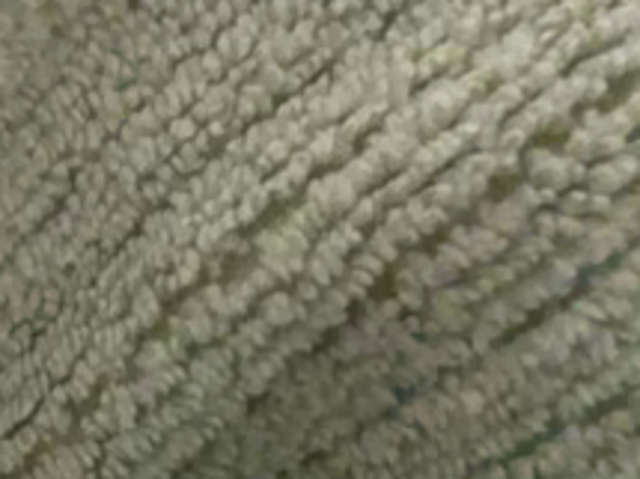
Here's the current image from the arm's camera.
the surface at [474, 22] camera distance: 3.2 inches
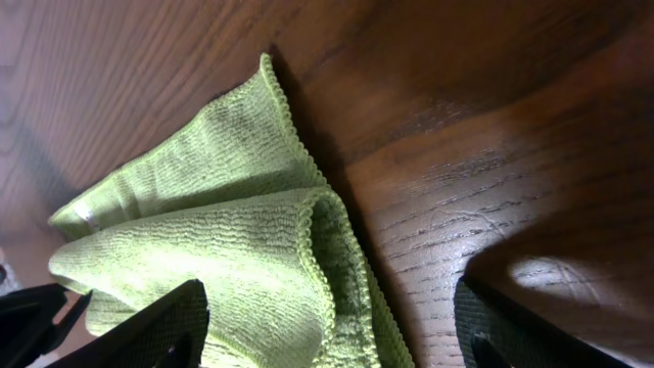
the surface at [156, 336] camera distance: 2.8 inches
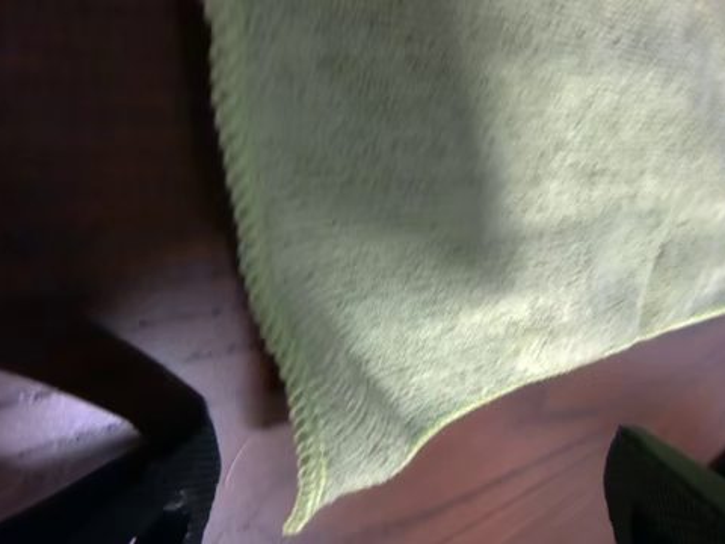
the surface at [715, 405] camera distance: 10.6 inches
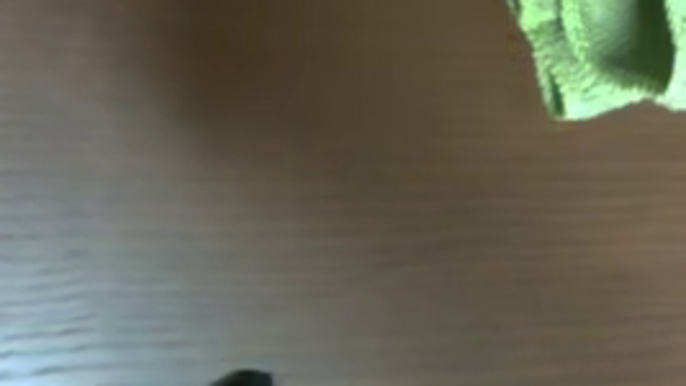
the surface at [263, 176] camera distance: 8.6 inches
